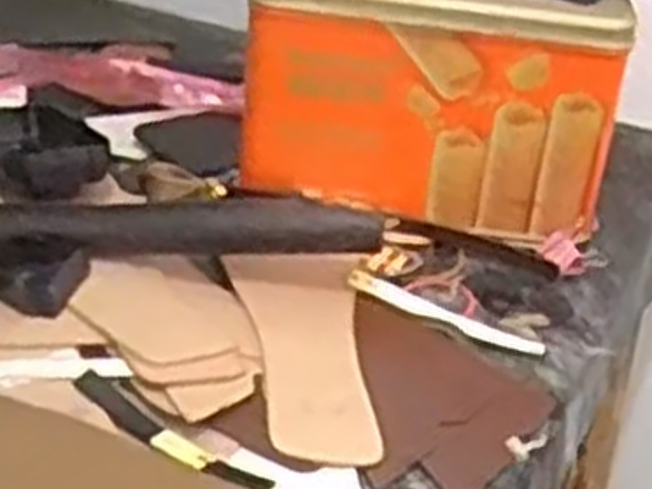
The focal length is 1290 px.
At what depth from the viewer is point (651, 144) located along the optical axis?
0.787 meters

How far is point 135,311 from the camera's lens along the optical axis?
1.814 feet

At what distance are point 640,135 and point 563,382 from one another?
0.274 m

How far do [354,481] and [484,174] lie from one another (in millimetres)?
209

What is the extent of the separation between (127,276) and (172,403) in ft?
0.287

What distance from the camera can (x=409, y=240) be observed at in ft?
2.109

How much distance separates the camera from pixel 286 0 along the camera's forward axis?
0.605 meters

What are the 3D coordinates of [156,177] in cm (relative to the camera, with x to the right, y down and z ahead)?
(-8.5, -3.4, 65.6)

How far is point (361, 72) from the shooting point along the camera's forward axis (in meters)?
0.620

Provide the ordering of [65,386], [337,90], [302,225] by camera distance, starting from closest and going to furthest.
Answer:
[65,386] < [302,225] < [337,90]

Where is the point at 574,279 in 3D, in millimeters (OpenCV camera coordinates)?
(123, 17, 636)

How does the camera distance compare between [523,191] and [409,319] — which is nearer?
[409,319]

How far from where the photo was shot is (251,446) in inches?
19.49

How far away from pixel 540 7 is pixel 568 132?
66 millimetres

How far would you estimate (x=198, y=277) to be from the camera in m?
0.583

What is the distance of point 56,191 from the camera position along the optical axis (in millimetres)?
616

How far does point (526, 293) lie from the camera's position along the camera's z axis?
0.619 meters

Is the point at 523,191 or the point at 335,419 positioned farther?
the point at 523,191

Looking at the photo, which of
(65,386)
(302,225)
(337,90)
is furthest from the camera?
(337,90)

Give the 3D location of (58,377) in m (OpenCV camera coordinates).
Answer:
(-0.104, 0.052, 0.511)

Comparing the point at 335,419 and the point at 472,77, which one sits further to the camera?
the point at 472,77

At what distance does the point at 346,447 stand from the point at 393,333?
82mm

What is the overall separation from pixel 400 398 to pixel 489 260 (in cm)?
13.5
